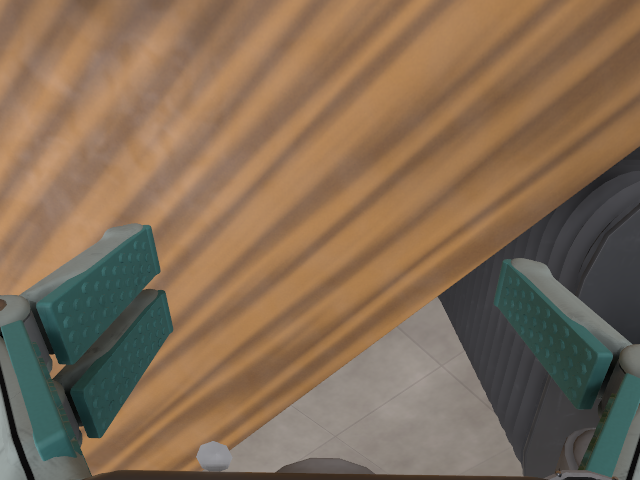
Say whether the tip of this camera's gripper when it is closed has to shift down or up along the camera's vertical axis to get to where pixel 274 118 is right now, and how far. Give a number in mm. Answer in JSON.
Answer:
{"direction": "up", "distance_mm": 118}

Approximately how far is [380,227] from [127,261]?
0.264 m

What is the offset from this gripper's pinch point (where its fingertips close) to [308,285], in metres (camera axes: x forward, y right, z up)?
(0.244, -0.015, -0.032)

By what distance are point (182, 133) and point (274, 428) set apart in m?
1.628

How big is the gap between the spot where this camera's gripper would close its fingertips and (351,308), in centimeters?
26.3

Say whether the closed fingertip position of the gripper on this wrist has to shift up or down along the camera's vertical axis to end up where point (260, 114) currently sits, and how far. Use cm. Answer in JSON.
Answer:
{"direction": "up", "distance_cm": 12.1}

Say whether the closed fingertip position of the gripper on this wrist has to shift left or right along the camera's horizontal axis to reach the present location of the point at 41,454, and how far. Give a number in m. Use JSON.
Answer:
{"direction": "left", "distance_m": 0.042}

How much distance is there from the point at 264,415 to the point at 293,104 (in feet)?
1.215

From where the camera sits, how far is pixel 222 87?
0.299m

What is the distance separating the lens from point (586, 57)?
0.284 meters

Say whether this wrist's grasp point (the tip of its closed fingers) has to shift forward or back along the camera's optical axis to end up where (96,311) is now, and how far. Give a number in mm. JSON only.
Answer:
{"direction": "back", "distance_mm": 37}

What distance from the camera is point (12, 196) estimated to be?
343 mm

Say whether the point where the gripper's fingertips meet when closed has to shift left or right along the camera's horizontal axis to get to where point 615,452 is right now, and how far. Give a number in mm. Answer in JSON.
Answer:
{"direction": "right", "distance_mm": 47}

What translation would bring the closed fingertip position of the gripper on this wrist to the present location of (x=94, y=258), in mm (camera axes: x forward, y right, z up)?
(-32, -65, 10)

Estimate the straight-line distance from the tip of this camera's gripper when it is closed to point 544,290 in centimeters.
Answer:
6.8

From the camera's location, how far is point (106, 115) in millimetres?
310

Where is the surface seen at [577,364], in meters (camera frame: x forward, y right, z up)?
(0.089, 0.063, -0.030)

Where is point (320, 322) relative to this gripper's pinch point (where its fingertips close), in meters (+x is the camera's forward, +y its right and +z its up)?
(0.263, -0.003, -0.075)

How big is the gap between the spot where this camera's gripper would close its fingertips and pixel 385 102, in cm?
21.8

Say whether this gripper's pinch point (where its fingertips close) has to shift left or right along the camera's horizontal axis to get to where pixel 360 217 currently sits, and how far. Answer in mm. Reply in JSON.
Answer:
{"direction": "right", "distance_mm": 35}
